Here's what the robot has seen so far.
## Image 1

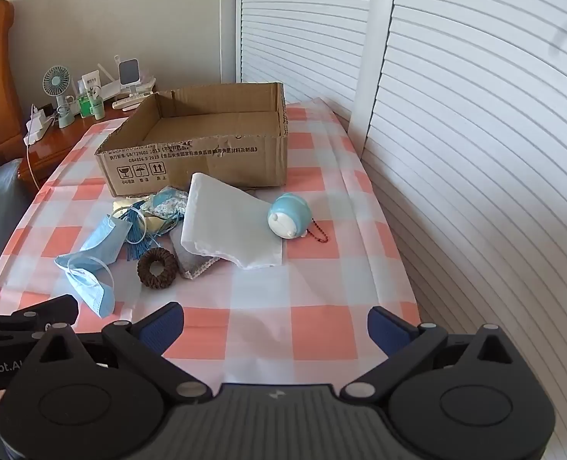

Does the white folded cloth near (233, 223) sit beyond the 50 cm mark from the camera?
No
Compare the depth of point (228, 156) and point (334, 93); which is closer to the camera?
point (228, 156)
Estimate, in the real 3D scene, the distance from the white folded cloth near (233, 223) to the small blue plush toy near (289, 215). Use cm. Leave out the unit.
5.9
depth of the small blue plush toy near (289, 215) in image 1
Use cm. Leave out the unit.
28.7
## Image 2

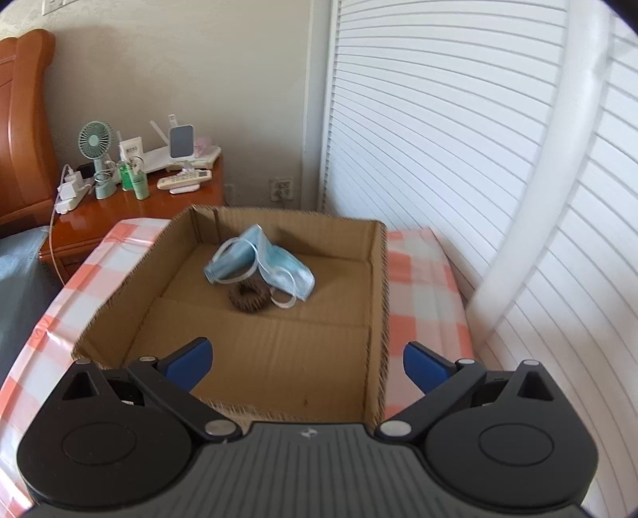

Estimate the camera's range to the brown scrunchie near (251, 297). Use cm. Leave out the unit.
31.5
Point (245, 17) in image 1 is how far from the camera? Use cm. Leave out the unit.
81.6
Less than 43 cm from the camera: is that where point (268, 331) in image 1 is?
Yes
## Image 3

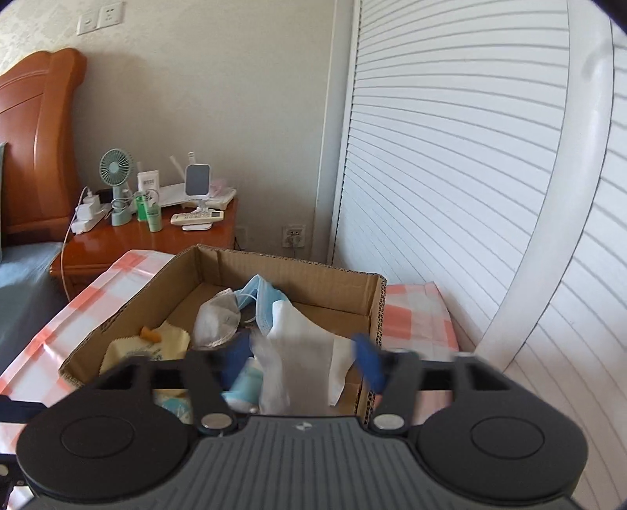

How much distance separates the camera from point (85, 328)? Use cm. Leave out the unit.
31.2
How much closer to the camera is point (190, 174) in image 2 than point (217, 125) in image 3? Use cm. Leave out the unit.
14.0
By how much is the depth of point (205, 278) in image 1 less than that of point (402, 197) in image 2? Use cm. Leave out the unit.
26.4
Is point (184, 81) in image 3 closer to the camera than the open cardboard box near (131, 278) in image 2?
No
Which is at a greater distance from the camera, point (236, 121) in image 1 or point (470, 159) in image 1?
point (236, 121) in image 1
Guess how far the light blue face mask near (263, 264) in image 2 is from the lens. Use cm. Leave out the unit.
33.8
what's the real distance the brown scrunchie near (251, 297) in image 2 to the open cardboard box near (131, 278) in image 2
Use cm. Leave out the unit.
13.0
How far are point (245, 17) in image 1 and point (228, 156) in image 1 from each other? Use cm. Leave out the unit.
84.1
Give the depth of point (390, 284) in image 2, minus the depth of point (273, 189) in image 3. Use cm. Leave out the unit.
-59.1
